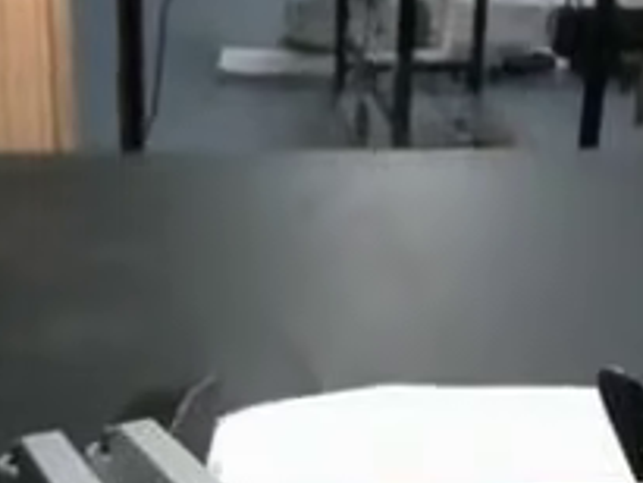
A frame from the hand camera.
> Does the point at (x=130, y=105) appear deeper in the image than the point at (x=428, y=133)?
no
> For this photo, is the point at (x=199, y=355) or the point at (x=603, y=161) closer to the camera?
the point at (x=199, y=355)
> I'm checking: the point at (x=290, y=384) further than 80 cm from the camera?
no
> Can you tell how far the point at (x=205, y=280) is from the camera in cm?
48 cm
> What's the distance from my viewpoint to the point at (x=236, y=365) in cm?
42 cm
